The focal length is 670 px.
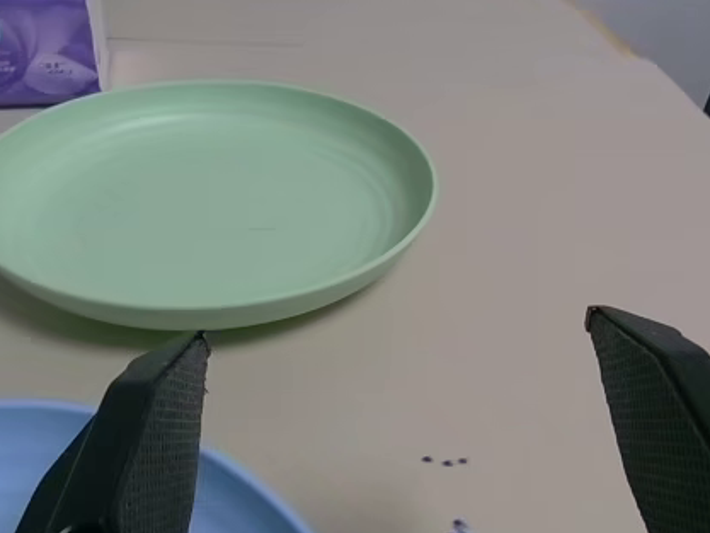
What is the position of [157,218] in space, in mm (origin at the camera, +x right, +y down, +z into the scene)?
(-87, -21, 296)

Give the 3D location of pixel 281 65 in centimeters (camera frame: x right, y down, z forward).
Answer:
(-4.8, -13.2, 45.0)

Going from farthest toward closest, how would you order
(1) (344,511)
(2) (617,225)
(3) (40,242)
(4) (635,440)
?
(2) (617,225) > (3) (40,242) > (1) (344,511) > (4) (635,440)

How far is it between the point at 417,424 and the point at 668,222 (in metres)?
0.210

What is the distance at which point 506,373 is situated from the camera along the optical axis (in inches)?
9.87

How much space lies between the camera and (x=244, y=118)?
364 mm

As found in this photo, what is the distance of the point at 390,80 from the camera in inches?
18.00

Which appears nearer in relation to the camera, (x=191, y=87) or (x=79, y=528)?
(x=79, y=528)

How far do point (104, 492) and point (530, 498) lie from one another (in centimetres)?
15.6

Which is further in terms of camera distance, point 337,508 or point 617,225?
point 617,225

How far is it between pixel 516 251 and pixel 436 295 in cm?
5.9

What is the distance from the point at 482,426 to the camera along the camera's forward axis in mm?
226

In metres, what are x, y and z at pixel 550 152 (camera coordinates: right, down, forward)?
(0.118, -0.068, 0.408)

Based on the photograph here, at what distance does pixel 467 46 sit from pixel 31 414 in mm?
437

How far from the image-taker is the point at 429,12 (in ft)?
1.911

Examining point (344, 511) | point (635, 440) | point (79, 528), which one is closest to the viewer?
point (79, 528)

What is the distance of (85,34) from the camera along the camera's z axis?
37.0 centimetres

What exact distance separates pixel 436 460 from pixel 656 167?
27.3cm

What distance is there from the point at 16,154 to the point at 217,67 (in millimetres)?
175

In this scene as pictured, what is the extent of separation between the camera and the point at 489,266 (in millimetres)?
306

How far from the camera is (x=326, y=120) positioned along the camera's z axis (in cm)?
36.4

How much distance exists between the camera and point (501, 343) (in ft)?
0.868

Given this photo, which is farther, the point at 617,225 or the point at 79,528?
the point at 617,225
